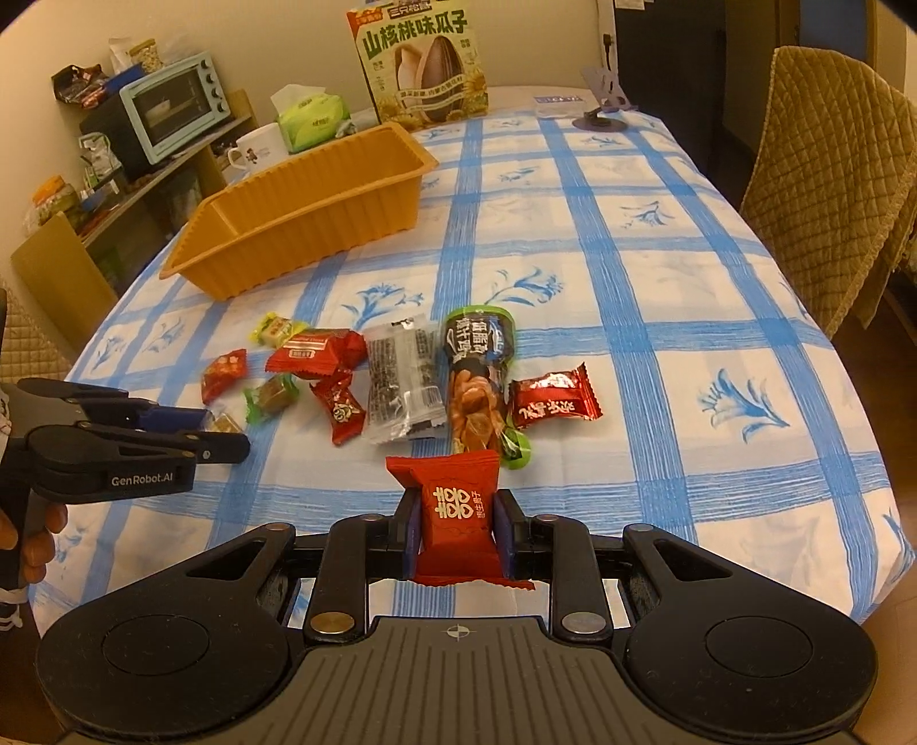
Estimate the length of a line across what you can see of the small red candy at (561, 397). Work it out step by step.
Actual span ≈ 4.5 cm
Edges: (512, 410), (592, 390)
Apparent span = √((592 - 512)² + (410 - 390)²) = 82 px
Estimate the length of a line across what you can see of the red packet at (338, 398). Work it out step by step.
Actual span ≈ 3.8 cm
Edges: (329, 376), (354, 436)
Apparent span = √((354 - 329)² + (436 - 376)²) = 65 px
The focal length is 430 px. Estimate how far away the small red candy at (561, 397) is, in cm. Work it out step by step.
Distance = focal length × actual span / apparent span = 430 × 4.5 / 82 = 23.6 cm
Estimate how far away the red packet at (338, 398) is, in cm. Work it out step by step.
Distance = focal length × actual span / apparent span = 430 × 3.8 / 65 = 25.1 cm
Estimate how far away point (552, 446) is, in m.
0.22
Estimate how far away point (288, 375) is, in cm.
26.7
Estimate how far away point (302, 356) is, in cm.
24.3
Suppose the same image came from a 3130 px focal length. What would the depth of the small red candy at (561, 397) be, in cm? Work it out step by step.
Distance = focal length × actual span / apparent span = 3130 × 4.5 / 82 = 171.8 cm
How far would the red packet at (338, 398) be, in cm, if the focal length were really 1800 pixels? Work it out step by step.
Distance = focal length × actual span / apparent span = 1800 × 3.8 / 65 = 105.2 cm
